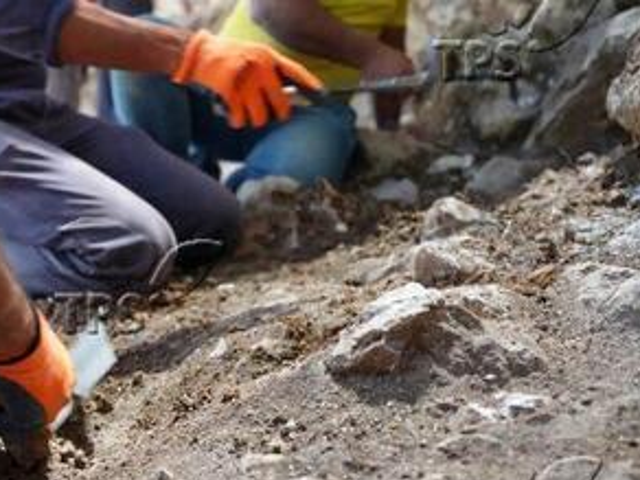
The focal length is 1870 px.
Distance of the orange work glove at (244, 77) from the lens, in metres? 3.012 metres
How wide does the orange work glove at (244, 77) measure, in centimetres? 13.1 centimetres
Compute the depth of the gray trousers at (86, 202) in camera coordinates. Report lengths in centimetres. 304.6 centimetres
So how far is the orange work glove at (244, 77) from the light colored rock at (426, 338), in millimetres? 922 millimetres
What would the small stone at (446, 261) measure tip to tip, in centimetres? 10.9 centimetres
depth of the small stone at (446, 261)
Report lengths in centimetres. 248.7 centimetres
